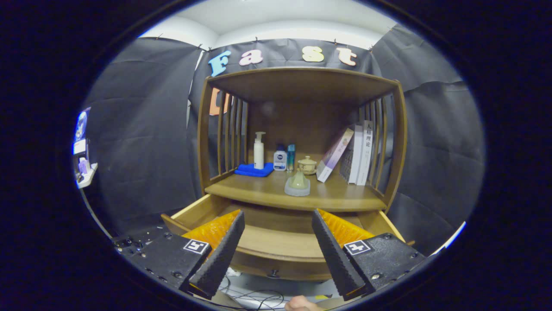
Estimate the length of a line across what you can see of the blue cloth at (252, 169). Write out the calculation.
True size ≈ 15.7 cm
Endpoints: (236, 169), (273, 169)
Size in pixels = 273 - 236 = 37 px
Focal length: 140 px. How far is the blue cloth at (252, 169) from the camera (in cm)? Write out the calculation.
Distance = focal length · true size / size in pixels = 140 · 15.7 / 37 = 59.4 cm
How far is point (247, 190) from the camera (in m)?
0.402
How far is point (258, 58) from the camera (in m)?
0.928
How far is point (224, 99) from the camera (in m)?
0.422
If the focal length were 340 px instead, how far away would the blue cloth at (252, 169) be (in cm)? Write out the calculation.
Distance = focal length · true size / size in pixels = 340 · 15.7 / 37 = 144.3 cm
